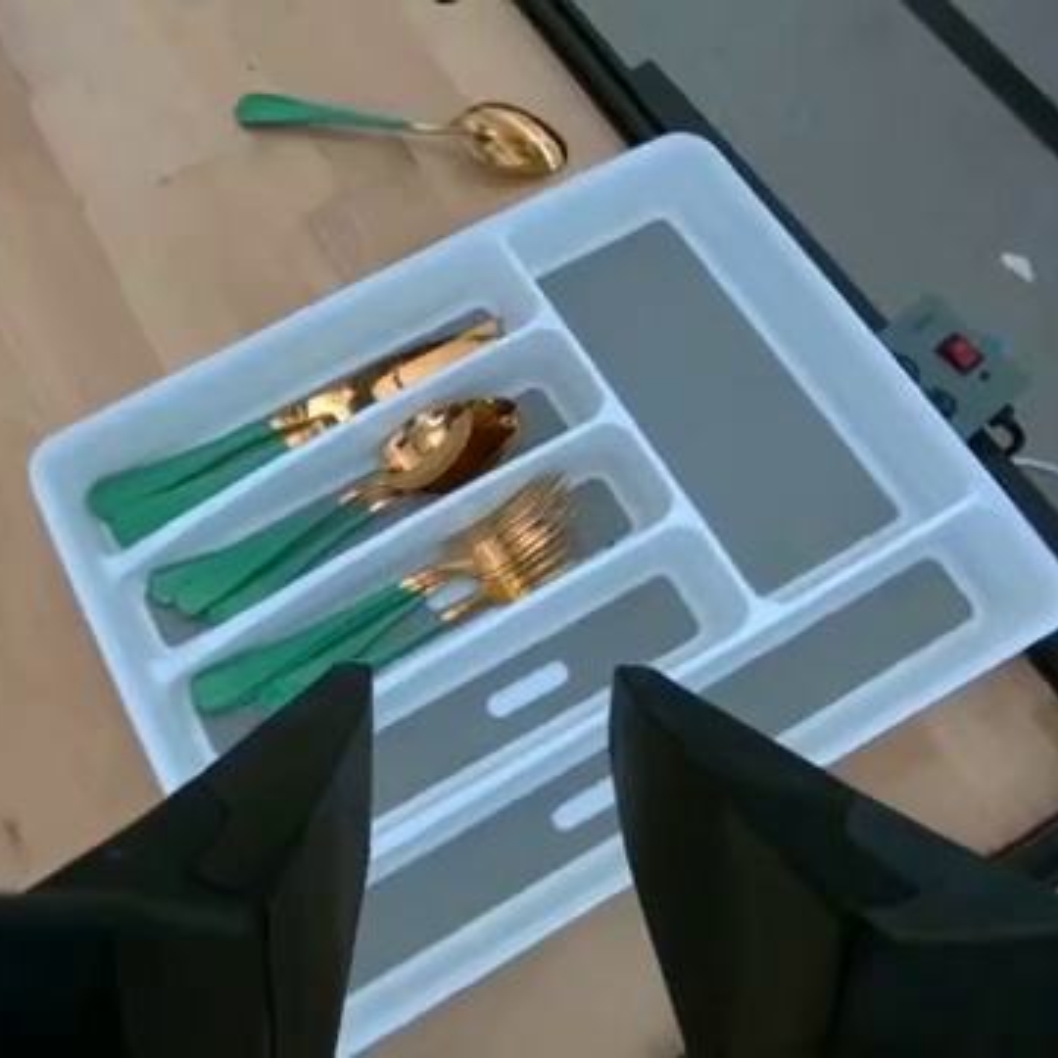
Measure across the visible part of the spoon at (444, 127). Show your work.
True size ~ 18.7 cm
Edges: (262, 94), (565, 149)
Apparent size = sqrt((565 - 262)**2 + (149 - 94)**2) = 308 px
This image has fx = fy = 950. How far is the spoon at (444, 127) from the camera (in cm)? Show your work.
Distance = focal length * true size / apparent size = 950 * 18.7 / 308 = 57.7 cm
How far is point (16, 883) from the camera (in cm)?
43.1
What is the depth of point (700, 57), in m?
1.64
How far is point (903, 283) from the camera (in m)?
1.47
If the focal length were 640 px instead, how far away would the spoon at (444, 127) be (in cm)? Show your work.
Distance = focal length * true size / apparent size = 640 * 18.7 / 308 = 38.9 cm
